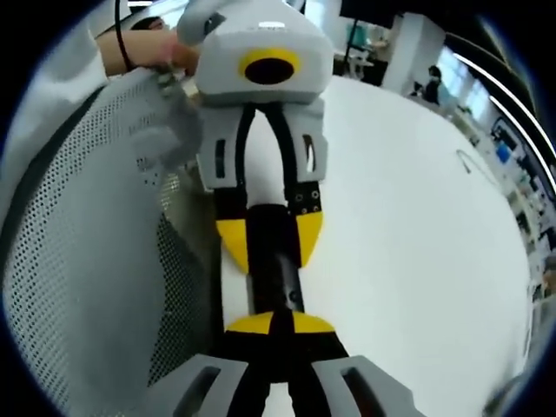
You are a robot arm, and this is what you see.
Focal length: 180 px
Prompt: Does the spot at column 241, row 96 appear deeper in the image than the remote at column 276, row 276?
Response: No.

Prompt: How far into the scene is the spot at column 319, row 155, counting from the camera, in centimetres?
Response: The camera is 12.1 centimetres from the spot at column 319, row 155.

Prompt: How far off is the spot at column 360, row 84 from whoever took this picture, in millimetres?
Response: 482 millimetres from the camera.

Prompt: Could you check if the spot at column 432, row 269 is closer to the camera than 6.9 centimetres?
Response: No.

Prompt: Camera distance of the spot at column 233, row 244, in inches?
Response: About 5.1 inches.

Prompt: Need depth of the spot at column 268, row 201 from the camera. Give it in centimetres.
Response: Around 18.7 centimetres.

